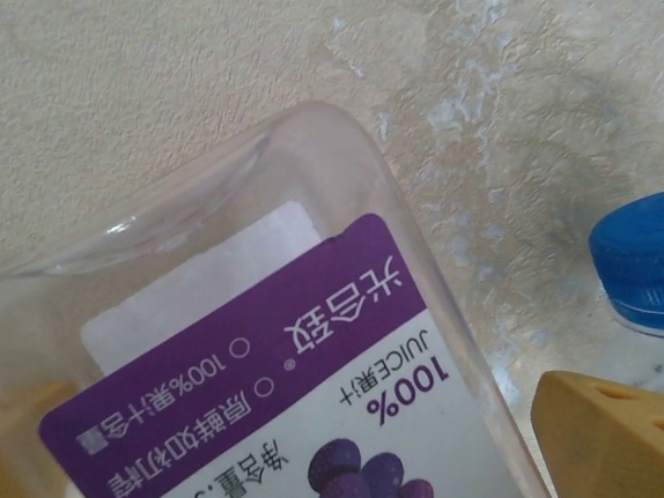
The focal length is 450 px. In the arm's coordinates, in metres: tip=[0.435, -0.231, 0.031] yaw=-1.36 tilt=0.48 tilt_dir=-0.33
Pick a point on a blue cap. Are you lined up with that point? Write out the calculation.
Blue cap: pixel (633, 240)
Where the gripper would land: (304, 396)
Error right in the image ≈ 0.065 m
Error up in the image ≈ 0.032 m
Image right, in the arm's axes = (cos(yaw), sin(yaw)) = (cos(-1.36), sin(-1.36)) = (0.209, -0.978)
Image up, in the arm's axes = (-sin(yaw), cos(yaw)) = (0.978, 0.209)
Move = error right × image right + error up × image up = 0.065 × (0.209, -0.978) + 0.032 × (0.978, 0.209) = (0.045, -0.057) m
Target = tip + move = (0.435, -0.231) + (0.045, -0.057) = (0.480, -0.288) m
Length of the move = √(0.045² + (-0.057)²) = 0.073 m
Lined up (within 0.02 m)? 0.073 ≥ 0.02, so no
